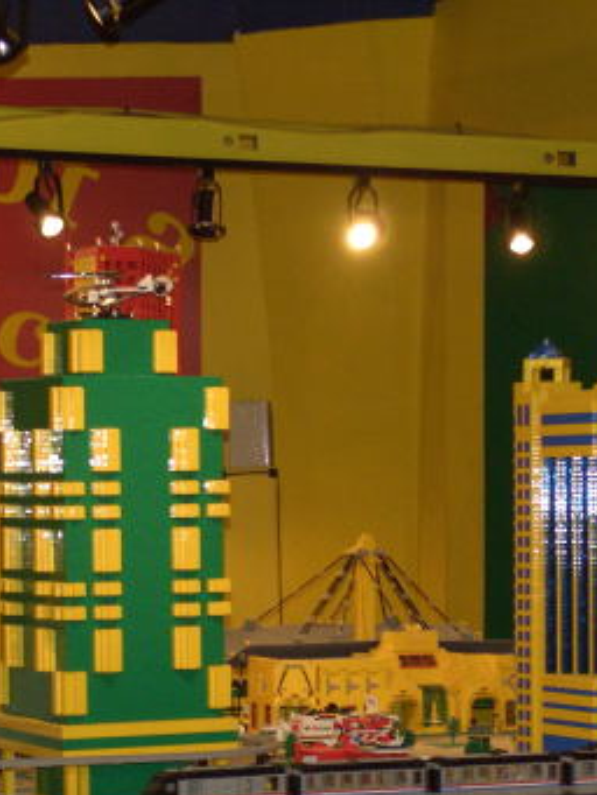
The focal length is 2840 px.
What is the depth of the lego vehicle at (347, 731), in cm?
533.4
